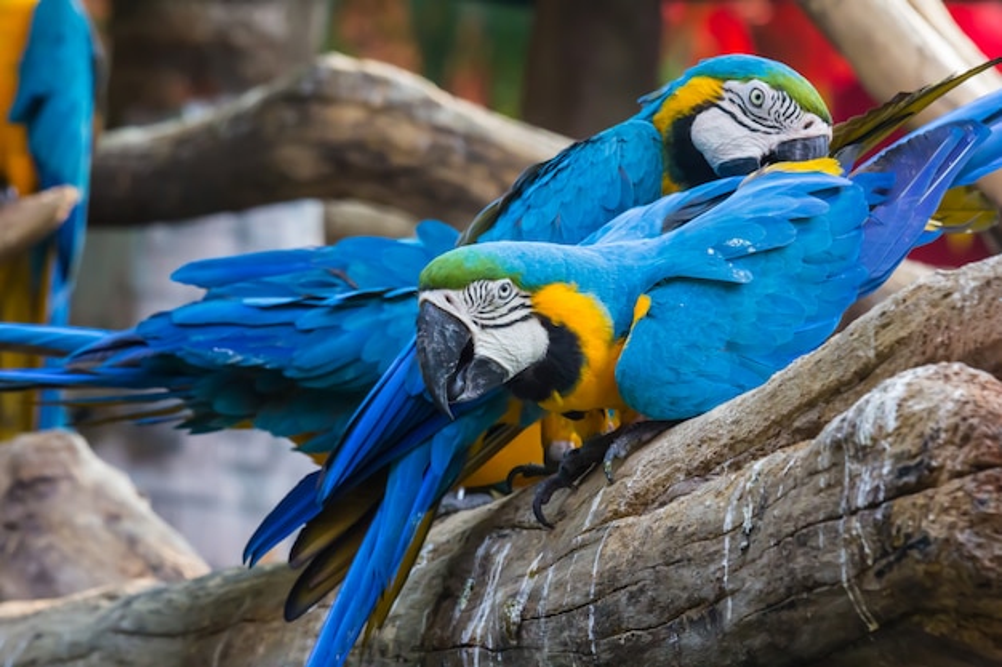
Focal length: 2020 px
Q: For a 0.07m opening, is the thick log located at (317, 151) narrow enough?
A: nope
